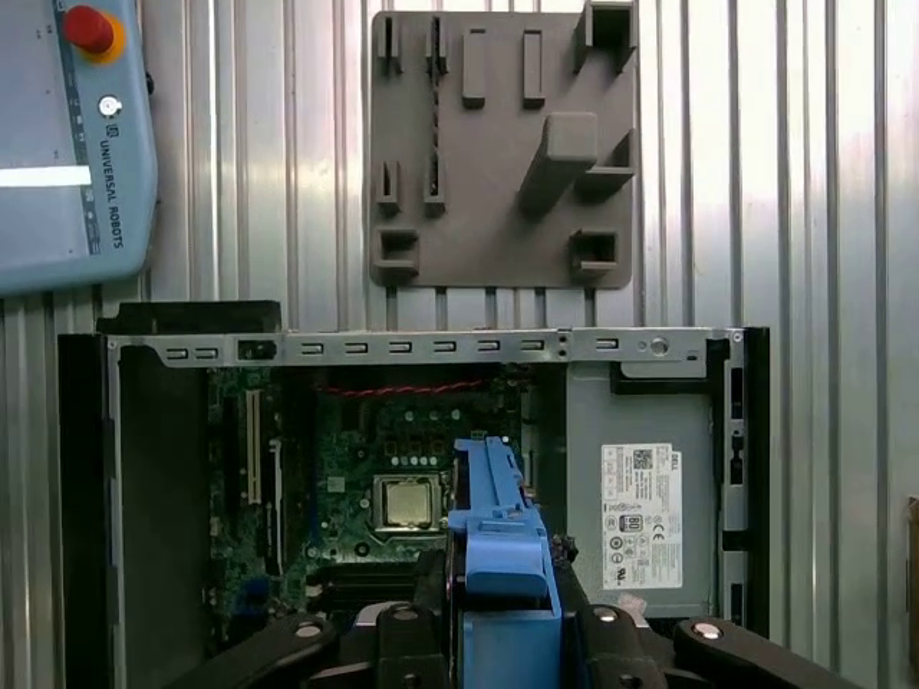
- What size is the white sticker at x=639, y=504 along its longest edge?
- 78 mm
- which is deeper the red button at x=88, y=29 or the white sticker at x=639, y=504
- the red button
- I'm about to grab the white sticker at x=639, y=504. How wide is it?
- 42 mm
